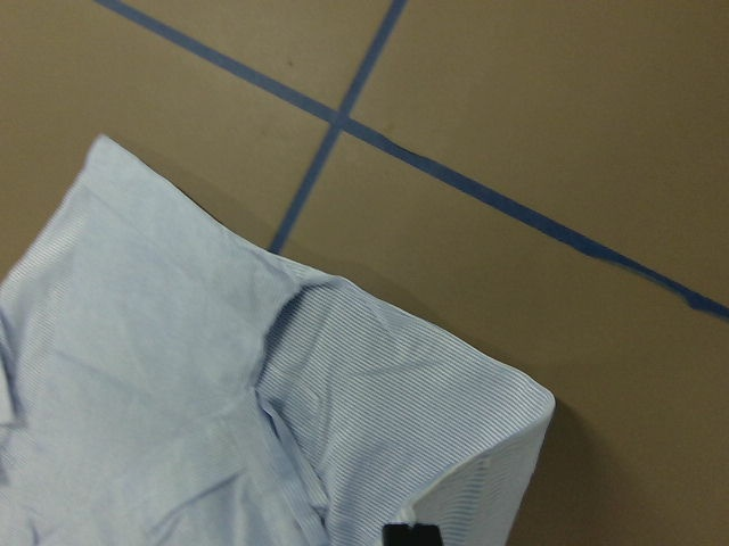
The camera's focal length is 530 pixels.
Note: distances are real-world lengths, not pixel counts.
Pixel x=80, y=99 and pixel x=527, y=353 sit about 40.8 centimeters from each other.
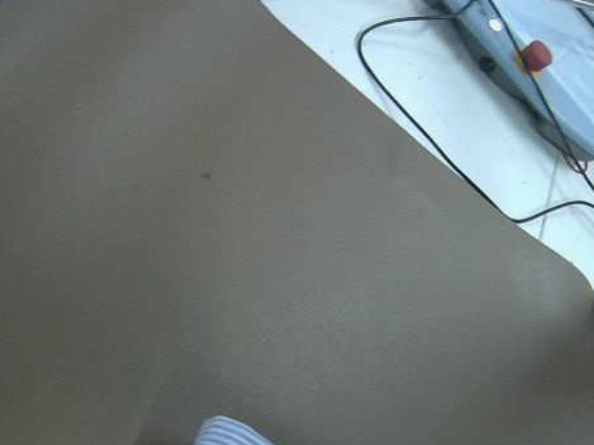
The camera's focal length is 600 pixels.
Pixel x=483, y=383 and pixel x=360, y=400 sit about 8.0 centimeters from each other.
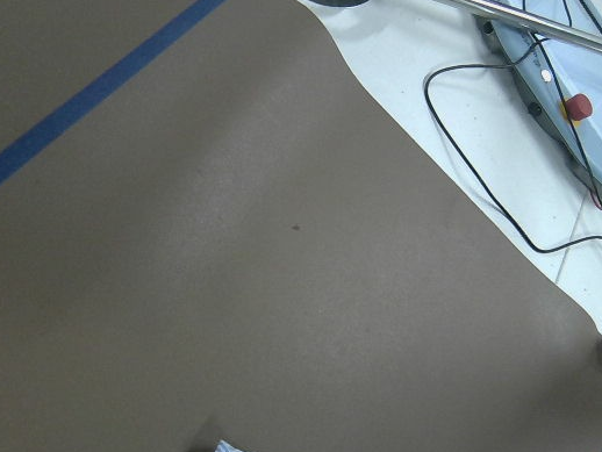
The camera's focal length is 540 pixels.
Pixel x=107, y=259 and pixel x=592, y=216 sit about 58.7 centimeters from each other.
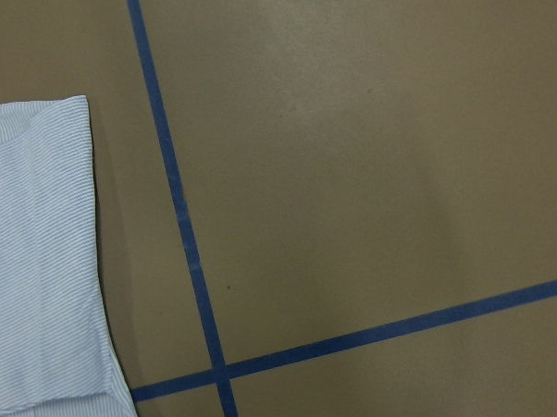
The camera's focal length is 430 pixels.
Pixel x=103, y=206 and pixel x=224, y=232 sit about 9.7 centimeters from each other.
